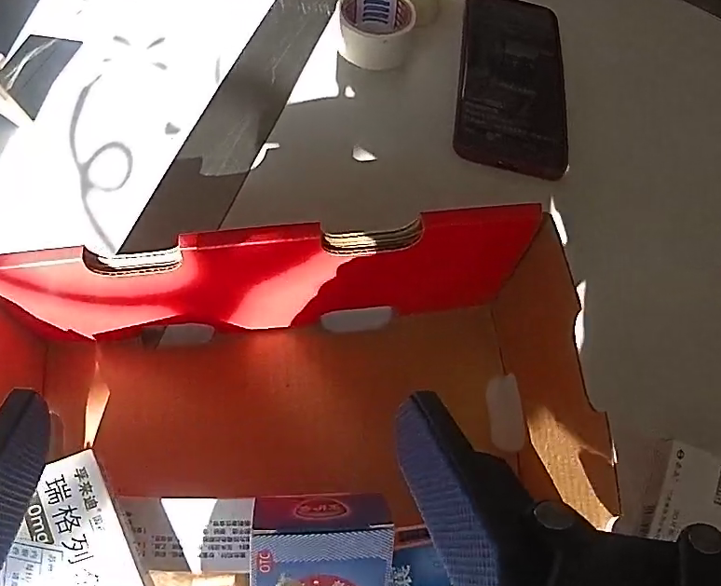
Ranking the spot at pixel (61, 424) and the spot at pixel (702, 149) by depth, the farther comes out as the spot at pixel (702, 149).
Between the spot at pixel (591, 63) and the spot at pixel (570, 369), the greater distance from the camera belongs to the spot at pixel (591, 63).
Looking at the spot at pixel (521, 210) and the spot at pixel (605, 11), what sits nearer the lens is the spot at pixel (521, 210).
Relative to the camera, the spot at pixel (385, 257) sits at a depth of 8 inches.
